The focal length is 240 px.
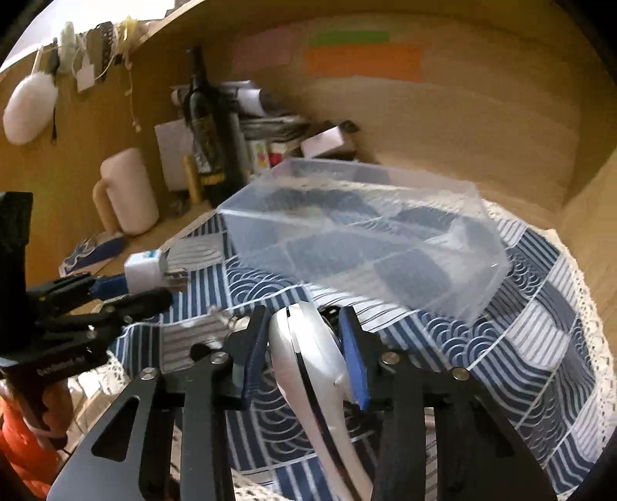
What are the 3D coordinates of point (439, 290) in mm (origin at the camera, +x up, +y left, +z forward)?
(-28, -110, 167)

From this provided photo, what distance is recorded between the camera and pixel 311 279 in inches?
8.86

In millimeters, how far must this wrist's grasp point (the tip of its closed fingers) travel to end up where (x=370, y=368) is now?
61

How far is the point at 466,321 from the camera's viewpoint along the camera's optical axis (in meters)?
0.17

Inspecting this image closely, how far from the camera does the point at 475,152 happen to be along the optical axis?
0.29 meters

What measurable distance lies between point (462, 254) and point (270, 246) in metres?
0.16

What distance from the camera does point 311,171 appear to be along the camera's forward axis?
328 millimetres

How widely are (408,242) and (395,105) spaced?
11.88 inches

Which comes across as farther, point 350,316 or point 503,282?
point 503,282

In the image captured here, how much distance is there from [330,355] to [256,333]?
0.03 m

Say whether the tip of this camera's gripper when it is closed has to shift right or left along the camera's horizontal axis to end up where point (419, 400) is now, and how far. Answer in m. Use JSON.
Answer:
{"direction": "right", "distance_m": 0.034}

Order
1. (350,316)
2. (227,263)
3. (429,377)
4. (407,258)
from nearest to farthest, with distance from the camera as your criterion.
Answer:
(429,377), (350,316), (407,258), (227,263)

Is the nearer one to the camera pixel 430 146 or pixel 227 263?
pixel 227 263

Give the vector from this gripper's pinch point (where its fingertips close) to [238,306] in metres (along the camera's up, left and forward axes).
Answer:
(-0.012, 0.062, 0.087)

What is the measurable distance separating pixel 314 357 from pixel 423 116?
39.3 centimetres

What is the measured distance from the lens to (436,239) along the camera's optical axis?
0.881 feet

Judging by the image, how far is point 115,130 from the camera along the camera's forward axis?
28.7 cm

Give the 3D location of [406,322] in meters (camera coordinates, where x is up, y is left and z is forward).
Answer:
(-0.057, -0.089, 0.184)

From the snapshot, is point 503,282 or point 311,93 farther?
point 311,93

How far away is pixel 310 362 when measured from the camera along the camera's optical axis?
3.77 inches

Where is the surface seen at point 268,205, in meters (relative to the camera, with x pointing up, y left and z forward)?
(0.064, 0.043, 0.297)

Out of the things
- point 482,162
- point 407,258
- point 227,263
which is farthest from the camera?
point 482,162

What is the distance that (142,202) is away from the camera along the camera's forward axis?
343 mm

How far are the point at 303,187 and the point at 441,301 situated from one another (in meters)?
0.27

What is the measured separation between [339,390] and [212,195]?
374 mm

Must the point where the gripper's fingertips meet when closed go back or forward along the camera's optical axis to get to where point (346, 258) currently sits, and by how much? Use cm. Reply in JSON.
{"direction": "forward", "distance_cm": 5.9}

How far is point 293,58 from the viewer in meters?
0.33
